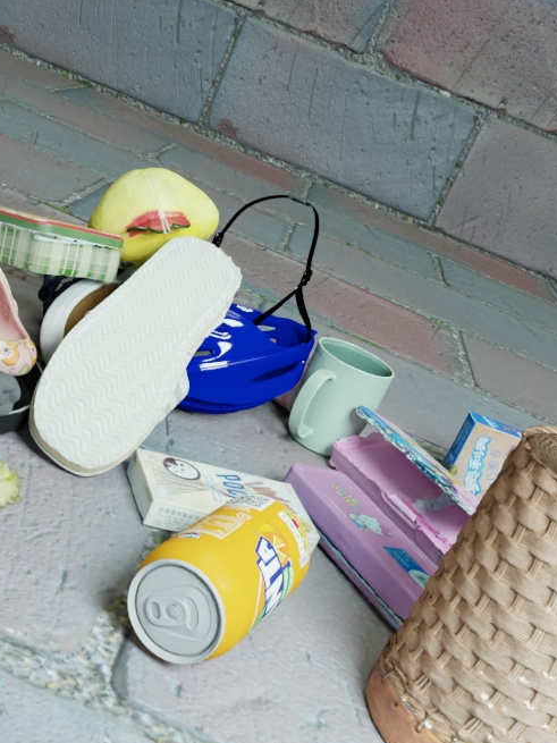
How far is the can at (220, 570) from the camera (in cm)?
70.2
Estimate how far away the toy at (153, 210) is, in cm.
105.7
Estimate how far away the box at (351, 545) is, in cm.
87.4
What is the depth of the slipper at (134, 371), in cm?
90.8
